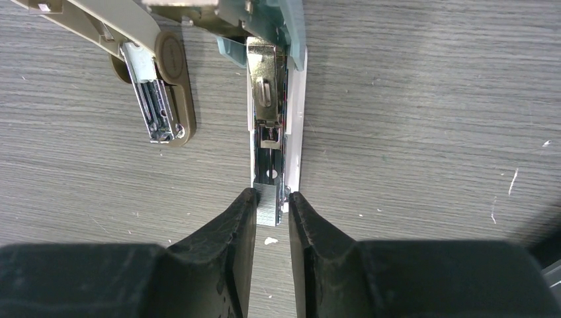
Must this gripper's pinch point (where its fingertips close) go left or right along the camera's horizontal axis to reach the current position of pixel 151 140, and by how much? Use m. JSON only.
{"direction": "left", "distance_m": 0.067}

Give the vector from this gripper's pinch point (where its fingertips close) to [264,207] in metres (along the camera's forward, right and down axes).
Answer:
(0.001, -0.004, 0.005)

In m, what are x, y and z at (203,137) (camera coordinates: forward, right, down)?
(0.178, -0.046, -0.016)

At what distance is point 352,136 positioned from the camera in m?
0.162

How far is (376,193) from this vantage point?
177 mm

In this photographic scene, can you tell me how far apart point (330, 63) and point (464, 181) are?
10.3 cm

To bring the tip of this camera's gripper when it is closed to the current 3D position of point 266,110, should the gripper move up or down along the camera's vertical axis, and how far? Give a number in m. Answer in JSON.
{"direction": "up", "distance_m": 0.041}

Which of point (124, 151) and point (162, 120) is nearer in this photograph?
point (162, 120)

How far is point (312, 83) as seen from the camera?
0.152m

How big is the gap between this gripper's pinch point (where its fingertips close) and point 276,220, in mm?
14

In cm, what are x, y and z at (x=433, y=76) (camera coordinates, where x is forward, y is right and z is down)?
(14.1, 7.8, -4.3)

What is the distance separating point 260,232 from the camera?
0.207m

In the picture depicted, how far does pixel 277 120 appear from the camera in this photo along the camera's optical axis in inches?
5.11

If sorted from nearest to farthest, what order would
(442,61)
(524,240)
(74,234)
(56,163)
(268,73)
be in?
(268,73), (442,61), (524,240), (56,163), (74,234)

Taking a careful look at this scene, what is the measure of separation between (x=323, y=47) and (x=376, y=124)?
5.0 cm

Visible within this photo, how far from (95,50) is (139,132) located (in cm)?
5.3

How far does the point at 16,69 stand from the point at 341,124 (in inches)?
7.98

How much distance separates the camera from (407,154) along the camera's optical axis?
0.530 feet

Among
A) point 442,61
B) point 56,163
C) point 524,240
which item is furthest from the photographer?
point 56,163

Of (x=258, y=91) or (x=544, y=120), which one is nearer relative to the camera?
(x=258, y=91)

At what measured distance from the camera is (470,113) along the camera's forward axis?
14.6 centimetres

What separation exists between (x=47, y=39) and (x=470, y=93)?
0.768ft

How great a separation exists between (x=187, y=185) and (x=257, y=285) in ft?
0.343

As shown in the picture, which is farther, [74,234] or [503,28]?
[74,234]

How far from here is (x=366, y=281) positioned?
0.117 ft

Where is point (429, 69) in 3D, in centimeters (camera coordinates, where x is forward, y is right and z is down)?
(13.9, 7.5, -4.6)

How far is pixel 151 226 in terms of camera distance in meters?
0.224
